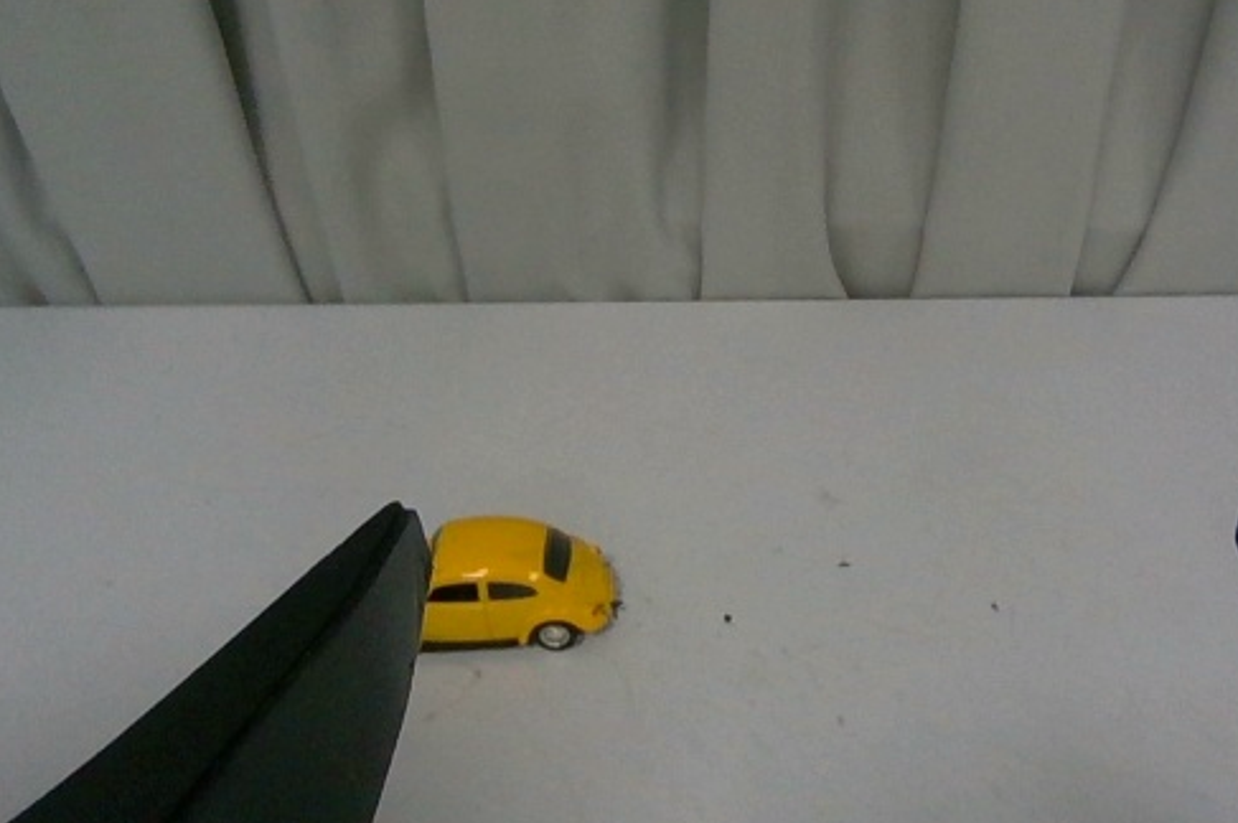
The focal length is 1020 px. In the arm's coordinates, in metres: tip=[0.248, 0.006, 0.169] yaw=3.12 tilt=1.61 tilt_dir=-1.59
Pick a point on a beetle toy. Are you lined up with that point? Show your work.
Beetle toy: pixel (517, 585)
Where the gripper would land if lowered straight down: below the image
Error right in the image ≈ -0.080 m
Error up in the image ≈ 0.190 m
Image right, in the arm's axes = (cos(yaw), sin(yaw)) = (cos(3.12), sin(3.12)) = (-1.000, 0.022)
Image up, in the arm's axes = (-sin(yaw), cos(yaw)) = (-0.022, -1.000)
Move = error right × image right + error up × image up = -0.080 × (-1.000, 0.022) + 0.190 × (-0.022, -1.000) = (0.076, -0.192) m
Target = tip + move = (0.248, 0.006) + (0.076, -0.192) = (0.324, -0.186) m
Length of the move = √(0.076² + (-0.192)²) = 0.206 m
Lined up (within 0.02 m)? 0.206 ≥ 0.02, so no
